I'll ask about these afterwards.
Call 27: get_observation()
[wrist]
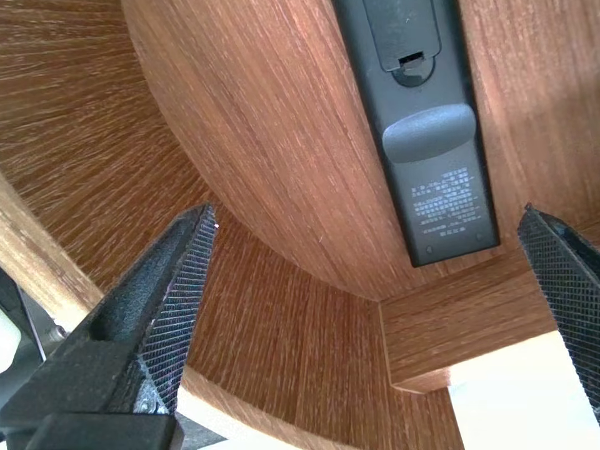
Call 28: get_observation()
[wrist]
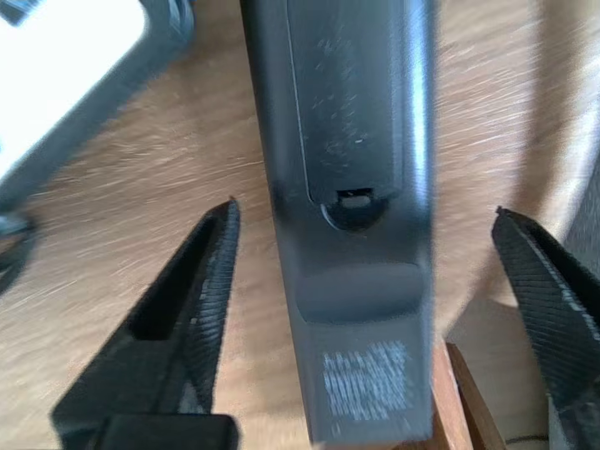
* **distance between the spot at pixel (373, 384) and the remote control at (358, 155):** 0.06 m.
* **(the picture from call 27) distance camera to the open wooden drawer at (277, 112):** 0.20 m.
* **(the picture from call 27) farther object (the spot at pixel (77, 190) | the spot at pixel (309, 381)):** The spot at pixel (309, 381).
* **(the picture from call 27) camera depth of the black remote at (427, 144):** 0.19 m.
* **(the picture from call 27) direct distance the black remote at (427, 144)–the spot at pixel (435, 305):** 0.10 m.
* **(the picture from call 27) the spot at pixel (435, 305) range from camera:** 0.23 m.
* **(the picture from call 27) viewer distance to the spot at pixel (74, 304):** 0.13 m.
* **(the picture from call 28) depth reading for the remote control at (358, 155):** 0.09 m.
